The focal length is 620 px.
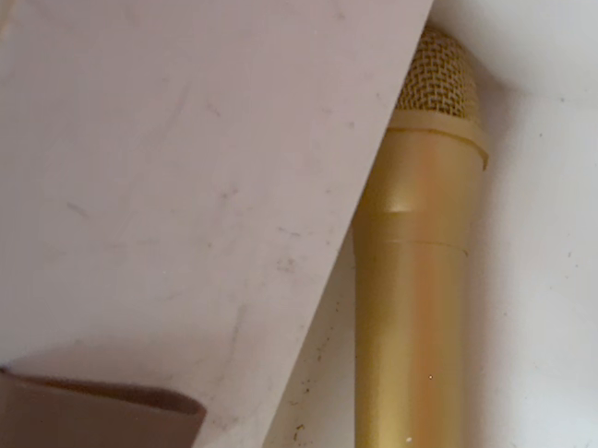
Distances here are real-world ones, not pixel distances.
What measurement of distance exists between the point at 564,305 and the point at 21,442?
0.139m

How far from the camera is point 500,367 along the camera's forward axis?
7.40 inches

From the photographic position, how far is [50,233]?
11.7cm

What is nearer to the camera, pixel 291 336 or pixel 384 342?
pixel 291 336

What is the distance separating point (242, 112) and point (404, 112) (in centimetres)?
6.4

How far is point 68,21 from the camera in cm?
11.2

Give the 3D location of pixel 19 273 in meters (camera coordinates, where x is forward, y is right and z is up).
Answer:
(0.116, -0.041, -0.009)

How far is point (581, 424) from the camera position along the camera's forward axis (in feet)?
0.544

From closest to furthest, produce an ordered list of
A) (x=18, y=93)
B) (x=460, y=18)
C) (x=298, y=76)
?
(x=18, y=93)
(x=298, y=76)
(x=460, y=18)

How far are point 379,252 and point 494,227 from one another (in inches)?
1.75

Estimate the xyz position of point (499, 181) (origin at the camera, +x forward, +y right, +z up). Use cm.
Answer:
(20.5, 6.8, 1.4)

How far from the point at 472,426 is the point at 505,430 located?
0.038 ft

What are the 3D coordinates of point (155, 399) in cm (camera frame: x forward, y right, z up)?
(13.4, -2.6, -3.3)

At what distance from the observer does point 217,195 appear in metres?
0.134

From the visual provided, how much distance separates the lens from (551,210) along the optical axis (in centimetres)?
19.0

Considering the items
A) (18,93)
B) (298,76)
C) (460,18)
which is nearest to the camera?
(18,93)

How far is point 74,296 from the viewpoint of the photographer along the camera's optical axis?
4.81 inches

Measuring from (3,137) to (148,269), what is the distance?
0.030 m

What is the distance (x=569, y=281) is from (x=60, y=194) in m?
0.135

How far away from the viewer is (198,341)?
5.49 inches

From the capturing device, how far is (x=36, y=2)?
4.29 inches

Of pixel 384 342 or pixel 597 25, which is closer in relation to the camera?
pixel 597 25

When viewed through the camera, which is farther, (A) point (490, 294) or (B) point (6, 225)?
(A) point (490, 294)
